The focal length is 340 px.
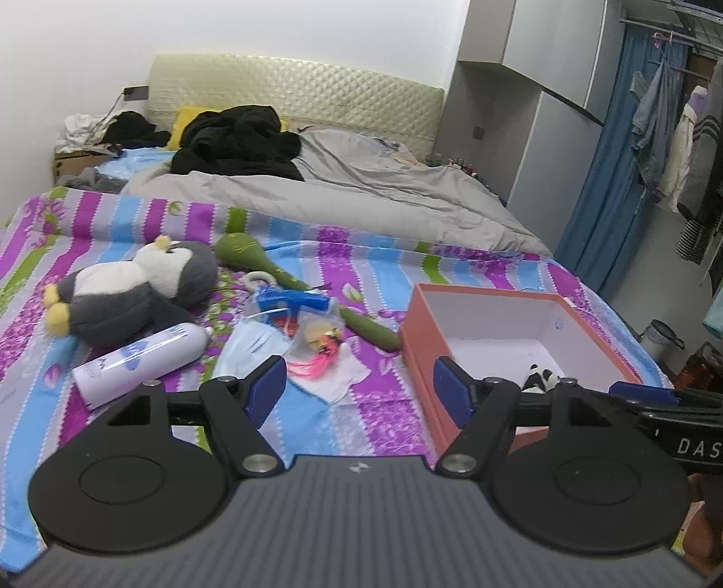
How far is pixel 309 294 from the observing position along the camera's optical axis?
565 millimetres

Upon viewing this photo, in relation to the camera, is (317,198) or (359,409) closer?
(359,409)

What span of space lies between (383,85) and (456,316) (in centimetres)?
176.0

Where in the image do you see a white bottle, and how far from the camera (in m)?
(139,358), 0.376 m

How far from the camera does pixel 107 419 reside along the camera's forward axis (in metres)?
0.063

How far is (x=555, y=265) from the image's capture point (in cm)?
93.1

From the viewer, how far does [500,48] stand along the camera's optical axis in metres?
1.425

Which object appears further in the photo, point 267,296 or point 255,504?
point 267,296

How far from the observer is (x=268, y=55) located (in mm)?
1608

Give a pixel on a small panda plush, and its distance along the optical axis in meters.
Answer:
[540, 380], 0.479 meters

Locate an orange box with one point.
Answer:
(425, 326)

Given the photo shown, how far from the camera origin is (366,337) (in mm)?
579

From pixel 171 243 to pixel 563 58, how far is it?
89.96 inches

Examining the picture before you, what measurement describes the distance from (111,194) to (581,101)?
8.307 feet

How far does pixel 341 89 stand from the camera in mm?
1775

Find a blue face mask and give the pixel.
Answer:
[252,348]

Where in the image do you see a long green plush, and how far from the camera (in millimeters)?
[252,253], 675 millimeters

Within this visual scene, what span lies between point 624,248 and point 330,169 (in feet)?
6.869

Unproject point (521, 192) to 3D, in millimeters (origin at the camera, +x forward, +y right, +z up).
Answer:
(2006, 1067, 603)

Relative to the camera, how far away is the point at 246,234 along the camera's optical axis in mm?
760

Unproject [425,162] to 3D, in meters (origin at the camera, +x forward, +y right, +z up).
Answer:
(2.138, 0.434, 0.812)

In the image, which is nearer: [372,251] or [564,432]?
[564,432]
